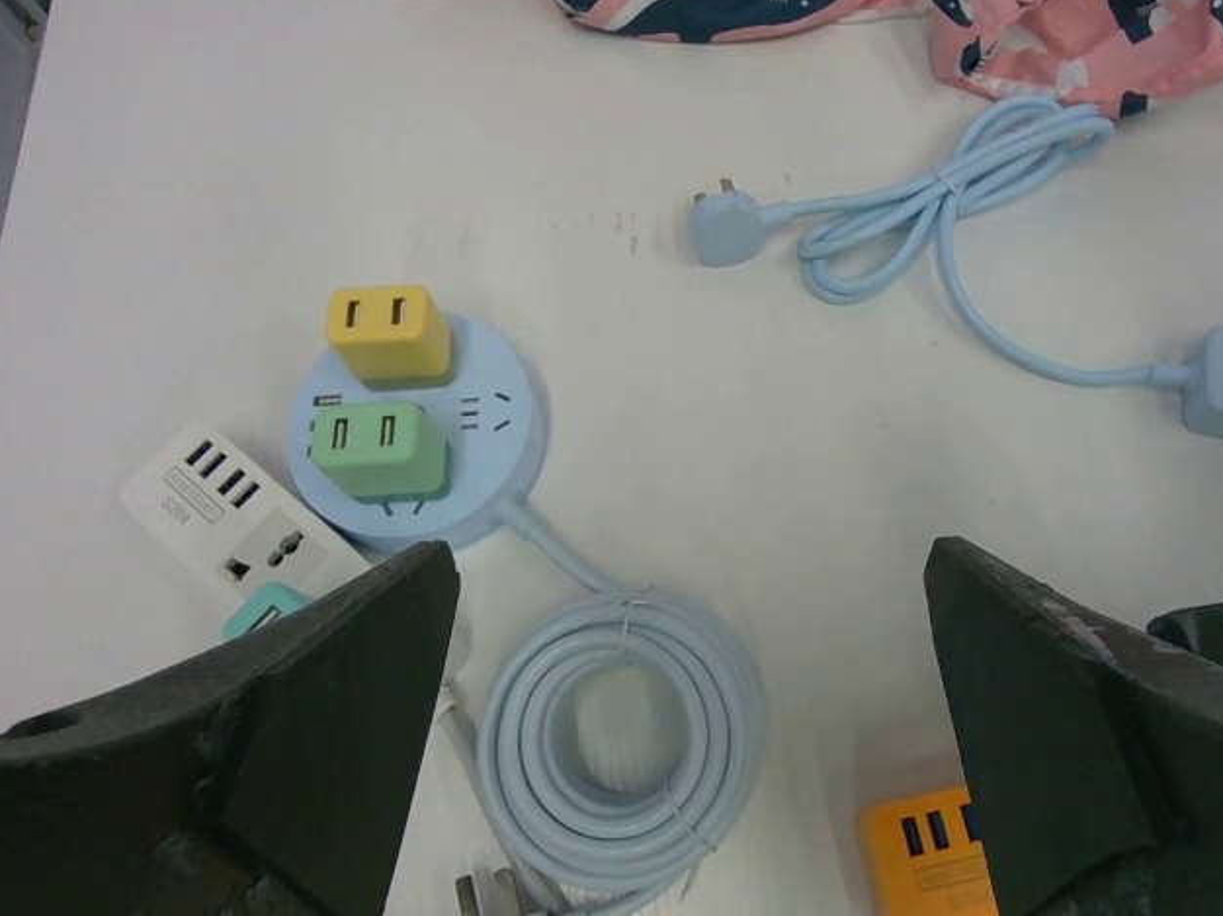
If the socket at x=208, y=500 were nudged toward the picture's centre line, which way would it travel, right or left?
Right
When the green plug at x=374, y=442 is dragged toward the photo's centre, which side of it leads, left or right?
Right
